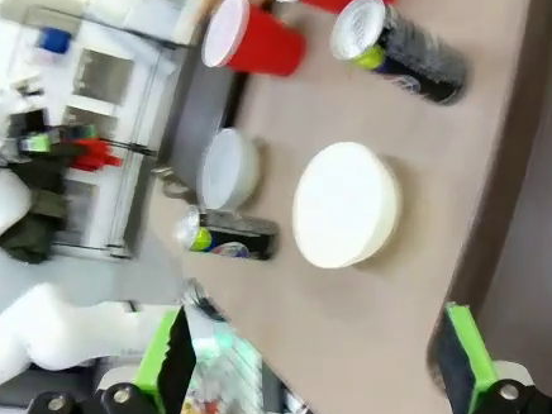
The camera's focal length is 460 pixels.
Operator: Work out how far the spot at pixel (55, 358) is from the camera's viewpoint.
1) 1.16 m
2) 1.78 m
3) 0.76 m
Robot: 3)
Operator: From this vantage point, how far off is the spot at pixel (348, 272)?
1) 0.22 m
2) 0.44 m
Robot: 2)
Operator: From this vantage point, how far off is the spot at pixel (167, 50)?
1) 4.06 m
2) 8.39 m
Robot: 1)
